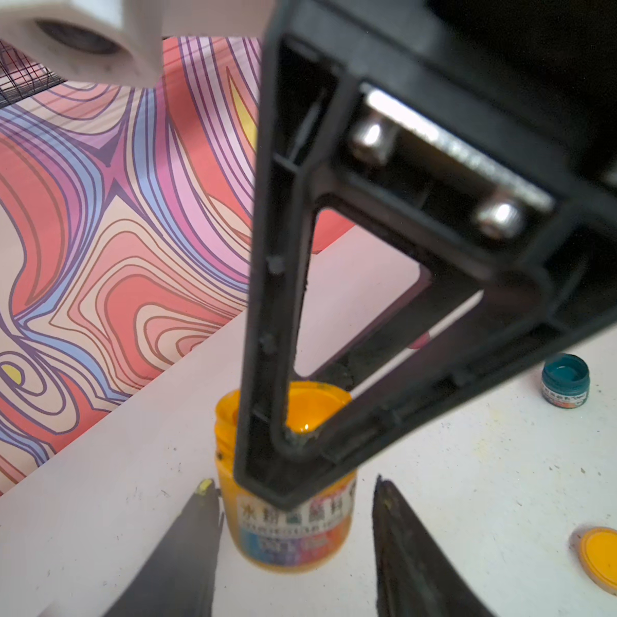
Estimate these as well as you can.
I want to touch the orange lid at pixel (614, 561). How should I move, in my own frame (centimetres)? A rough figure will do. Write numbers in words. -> twenty centimetres right, fifteen centimetres down, six centimetres forward
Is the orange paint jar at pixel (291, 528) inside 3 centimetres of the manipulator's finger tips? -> yes
